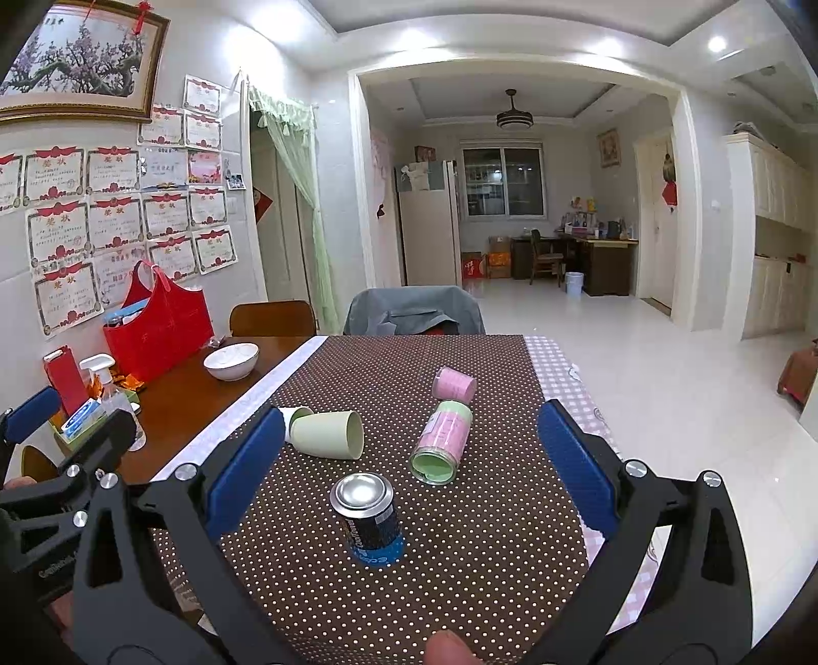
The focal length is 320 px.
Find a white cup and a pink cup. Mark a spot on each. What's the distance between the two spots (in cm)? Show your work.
White cup: at (295, 415), depth: about 48.7 cm
Pink cup: at (454, 384), depth: about 57.9 cm
Difference across the image: about 27.7 cm
Depth difference = 57.9 - 48.7 = 9.2 cm
Straight-line distance = sqrt(difference across the image^2 + depth difference^2) = sqrt(27.7^2 + 9.2^2) = 29.2 cm
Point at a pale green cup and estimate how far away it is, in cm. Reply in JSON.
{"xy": [330, 433], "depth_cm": 43.8}
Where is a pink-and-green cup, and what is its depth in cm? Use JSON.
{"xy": [441, 442], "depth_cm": 40.3}
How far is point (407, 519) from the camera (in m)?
0.346
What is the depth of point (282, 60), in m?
1.637
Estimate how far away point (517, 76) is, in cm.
262.9
